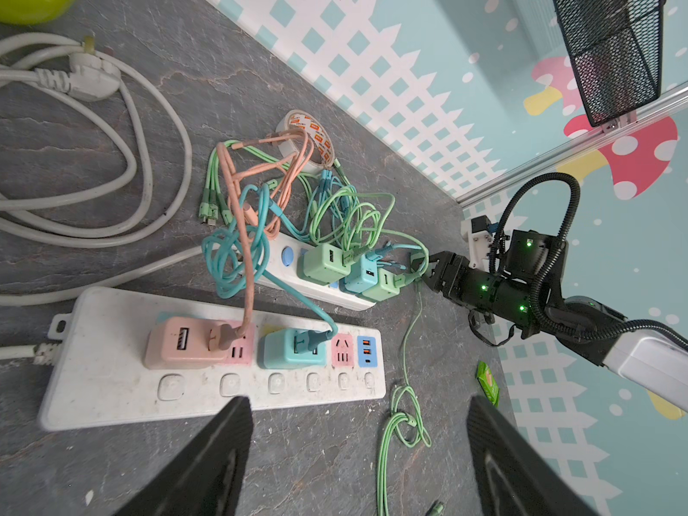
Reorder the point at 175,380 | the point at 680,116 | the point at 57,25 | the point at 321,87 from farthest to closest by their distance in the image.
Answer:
the point at 680,116 → the point at 321,87 → the point at 57,25 → the point at 175,380

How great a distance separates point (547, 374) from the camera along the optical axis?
0.700 meters

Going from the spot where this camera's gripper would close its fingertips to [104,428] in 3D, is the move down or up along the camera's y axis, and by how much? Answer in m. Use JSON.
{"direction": "down", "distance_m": 0.058}

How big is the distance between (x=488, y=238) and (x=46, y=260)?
519mm

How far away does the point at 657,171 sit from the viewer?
638 millimetres

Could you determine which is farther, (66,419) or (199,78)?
(199,78)

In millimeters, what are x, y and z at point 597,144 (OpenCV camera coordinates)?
(671, -282, 726)

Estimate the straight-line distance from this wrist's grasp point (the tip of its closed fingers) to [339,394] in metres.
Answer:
0.225

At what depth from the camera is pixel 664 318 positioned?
579 millimetres

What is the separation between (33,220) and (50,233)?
0.011m

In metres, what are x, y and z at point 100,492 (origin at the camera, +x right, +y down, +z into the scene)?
(-0.152, 0.137, 0.191)

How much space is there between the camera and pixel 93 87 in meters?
0.239

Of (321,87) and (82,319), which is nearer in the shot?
(82,319)

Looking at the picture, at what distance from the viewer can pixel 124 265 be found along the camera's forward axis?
0.775 ft

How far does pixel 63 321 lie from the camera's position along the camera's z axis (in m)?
0.202

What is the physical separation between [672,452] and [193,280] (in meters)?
0.877

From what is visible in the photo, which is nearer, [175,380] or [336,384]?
[175,380]

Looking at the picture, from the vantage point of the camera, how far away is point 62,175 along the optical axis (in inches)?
8.88

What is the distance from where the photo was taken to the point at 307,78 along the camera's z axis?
535 millimetres

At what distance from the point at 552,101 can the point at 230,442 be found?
33.34 inches

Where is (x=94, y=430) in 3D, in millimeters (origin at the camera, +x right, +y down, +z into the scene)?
(-162, 105, 198)

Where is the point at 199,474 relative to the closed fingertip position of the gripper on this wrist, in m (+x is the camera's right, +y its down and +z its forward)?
(-0.038, -0.001, -0.026)

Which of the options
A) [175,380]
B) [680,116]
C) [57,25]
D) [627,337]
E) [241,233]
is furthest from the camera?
[680,116]

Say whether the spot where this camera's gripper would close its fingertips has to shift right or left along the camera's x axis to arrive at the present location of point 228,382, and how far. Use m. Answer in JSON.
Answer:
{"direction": "left", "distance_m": 0.094}

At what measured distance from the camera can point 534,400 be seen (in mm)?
707

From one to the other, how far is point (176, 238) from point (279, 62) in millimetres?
334

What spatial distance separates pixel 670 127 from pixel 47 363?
1.109 metres
